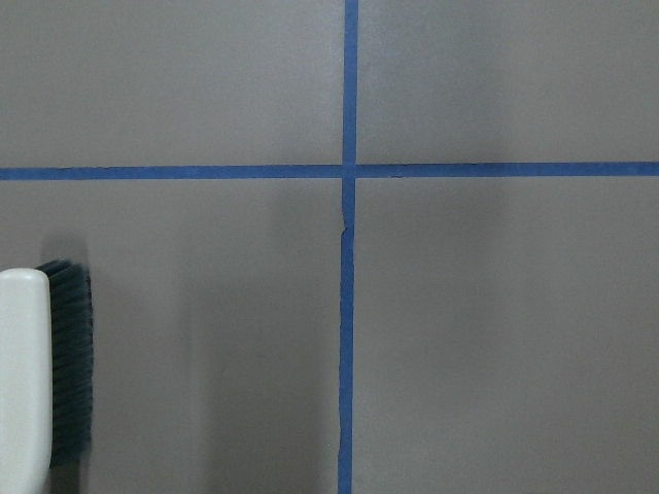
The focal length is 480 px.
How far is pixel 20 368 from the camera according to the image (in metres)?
0.313

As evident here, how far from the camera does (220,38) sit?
36.9 centimetres

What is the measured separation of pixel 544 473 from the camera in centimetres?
33.3

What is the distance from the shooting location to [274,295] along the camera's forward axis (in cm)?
35.6

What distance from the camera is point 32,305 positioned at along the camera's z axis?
31.6 cm

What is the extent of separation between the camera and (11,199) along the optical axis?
380 millimetres

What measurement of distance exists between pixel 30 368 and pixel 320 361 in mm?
195

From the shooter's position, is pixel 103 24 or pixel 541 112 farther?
pixel 103 24

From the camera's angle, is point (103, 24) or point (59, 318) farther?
point (103, 24)

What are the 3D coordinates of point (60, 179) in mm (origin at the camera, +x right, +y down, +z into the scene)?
(-214, -52, 376)

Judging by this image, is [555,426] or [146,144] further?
[146,144]

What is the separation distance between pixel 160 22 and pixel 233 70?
0.073 meters

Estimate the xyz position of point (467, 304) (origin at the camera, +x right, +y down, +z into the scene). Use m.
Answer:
(0.099, 0.042, 0.343)

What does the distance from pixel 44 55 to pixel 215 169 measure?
173mm

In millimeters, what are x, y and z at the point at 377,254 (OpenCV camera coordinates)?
(34, 7, 351)

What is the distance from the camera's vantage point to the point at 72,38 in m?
0.381

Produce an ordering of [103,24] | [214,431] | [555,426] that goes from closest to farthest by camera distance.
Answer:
[555,426], [214,431], [103,24]

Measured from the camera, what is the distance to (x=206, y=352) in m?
0.359

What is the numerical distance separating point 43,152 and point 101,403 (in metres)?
0.203

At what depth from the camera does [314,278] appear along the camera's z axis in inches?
13.94

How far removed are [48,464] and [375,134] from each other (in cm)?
32.0

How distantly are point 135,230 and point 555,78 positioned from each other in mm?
333

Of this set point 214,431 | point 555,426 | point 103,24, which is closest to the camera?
point 555,426
